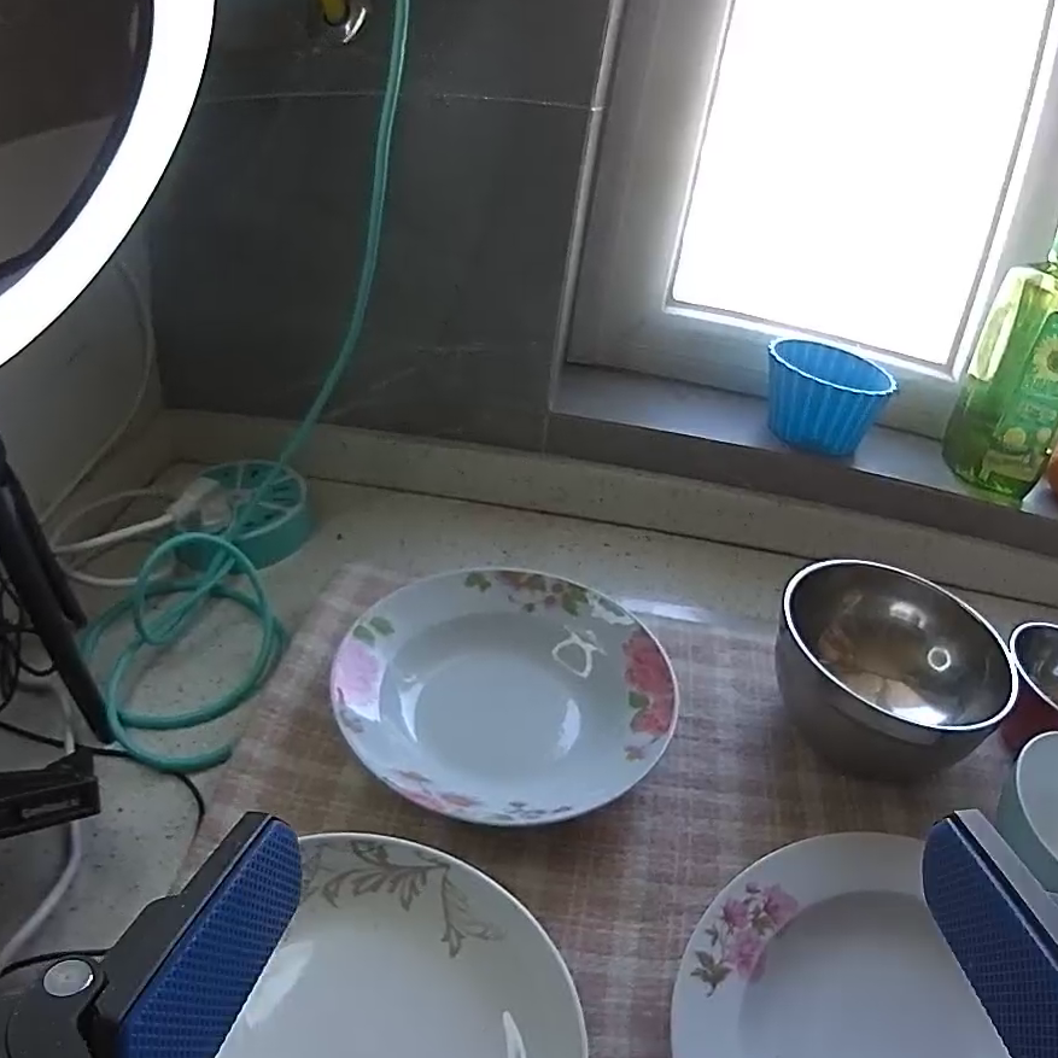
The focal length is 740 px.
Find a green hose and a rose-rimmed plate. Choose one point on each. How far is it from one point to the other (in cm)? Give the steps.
Green hose: pixel (193, 632), depth ~ 44.2 cm
Rose-rimmed plate: pixel (504, 695), depth ~ 40.8 cm
Offset across the image ~ 22.5 cm
Depth offset = 44.2 - 40.8 = 3.4 cm
Total distance = sqrt(offset across the image**2 + depth offset**2) = sqrt(22.5**2 + 3.4**2) = 22.8 cm
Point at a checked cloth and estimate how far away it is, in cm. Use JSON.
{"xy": [689, 765], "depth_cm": 39.2}
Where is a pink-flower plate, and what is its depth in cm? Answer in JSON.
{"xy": [870, 1042], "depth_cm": 27.1}
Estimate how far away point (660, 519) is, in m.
0.613
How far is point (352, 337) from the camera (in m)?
0.444
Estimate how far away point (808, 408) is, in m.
0.570
